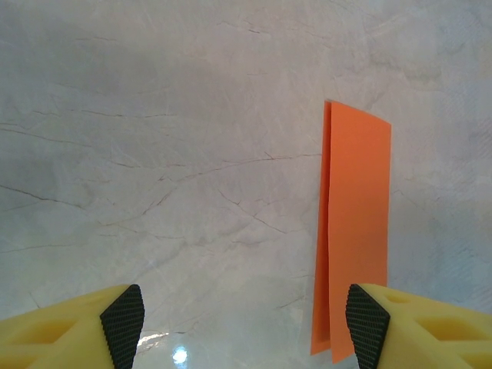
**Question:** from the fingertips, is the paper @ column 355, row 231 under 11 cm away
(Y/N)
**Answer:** N

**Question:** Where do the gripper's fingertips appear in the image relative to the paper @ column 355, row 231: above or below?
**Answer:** below

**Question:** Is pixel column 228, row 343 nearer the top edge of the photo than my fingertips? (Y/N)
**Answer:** N

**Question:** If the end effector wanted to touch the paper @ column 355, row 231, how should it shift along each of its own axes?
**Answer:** right: 9.5 cm, down: 7.3 cm, forward: 14.2 cm

